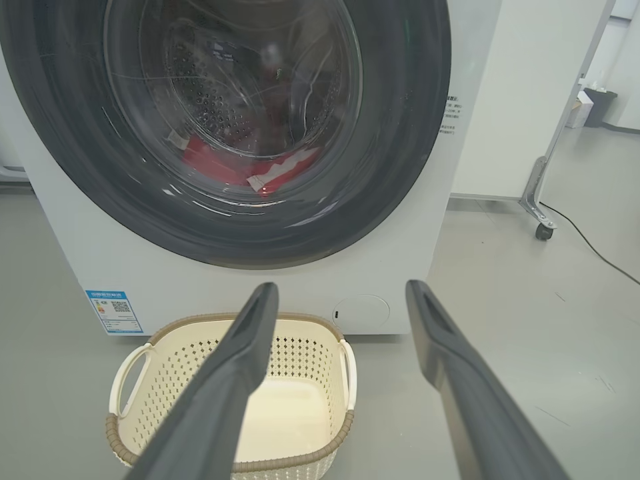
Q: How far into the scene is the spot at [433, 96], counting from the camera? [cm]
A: roughly 31.0 cm
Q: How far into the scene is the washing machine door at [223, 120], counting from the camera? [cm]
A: roughly 41.9 cm
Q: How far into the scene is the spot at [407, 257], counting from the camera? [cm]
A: roughly 47.3 cm
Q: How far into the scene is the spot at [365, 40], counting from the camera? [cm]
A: roughly 31.3 cm
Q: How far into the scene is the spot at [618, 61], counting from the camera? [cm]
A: roughly 199.9 cm
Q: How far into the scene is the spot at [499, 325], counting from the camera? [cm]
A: roughly 64.6 cm
